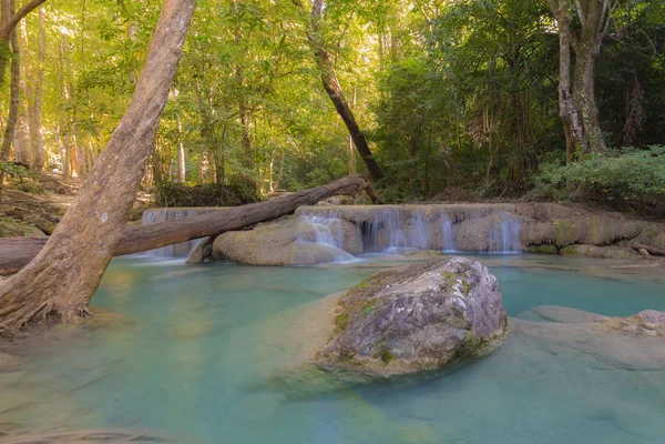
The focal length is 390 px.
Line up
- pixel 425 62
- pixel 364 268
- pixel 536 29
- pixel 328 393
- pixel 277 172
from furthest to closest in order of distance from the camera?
1. pixel 277 172
2. pixel 425 62
3. pixel 536 29
4. pixel 364 268
5. pixel 328 393

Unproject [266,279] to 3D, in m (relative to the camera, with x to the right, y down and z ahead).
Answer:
(-1.14, 0.99, 6.67)

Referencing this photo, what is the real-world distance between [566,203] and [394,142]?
7901 millimetres

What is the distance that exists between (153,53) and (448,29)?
8.18 metres

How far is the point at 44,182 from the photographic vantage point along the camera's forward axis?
17172 millimetres

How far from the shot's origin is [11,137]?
9391 millimetres

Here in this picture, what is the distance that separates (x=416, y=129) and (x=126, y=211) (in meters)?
12.8

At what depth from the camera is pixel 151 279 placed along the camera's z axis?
6.98 metres

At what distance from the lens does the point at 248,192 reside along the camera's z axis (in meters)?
13.9

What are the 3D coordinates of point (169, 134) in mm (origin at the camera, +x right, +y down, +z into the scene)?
(-4968, -2644, 11719)

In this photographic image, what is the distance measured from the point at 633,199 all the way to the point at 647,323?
24.0ft

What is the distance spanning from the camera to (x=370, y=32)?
51.1 ft

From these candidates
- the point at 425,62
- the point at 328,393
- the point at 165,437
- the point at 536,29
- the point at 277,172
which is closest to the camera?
the point at 165,437

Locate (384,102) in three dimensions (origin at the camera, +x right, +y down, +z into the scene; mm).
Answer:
(2055, -4750, 15375)

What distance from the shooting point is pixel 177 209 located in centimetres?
1159

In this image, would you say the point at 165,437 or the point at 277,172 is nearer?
the point at 165,437

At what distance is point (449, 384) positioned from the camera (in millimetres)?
2594

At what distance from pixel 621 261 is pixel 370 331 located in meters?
6.86

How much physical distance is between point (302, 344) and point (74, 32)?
26909 millimetres

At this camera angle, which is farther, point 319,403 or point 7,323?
point 7,323

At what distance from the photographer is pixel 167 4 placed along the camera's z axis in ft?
13.9

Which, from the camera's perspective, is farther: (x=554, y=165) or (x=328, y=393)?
(x=554, y=165)

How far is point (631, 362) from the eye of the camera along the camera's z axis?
9.02 ft
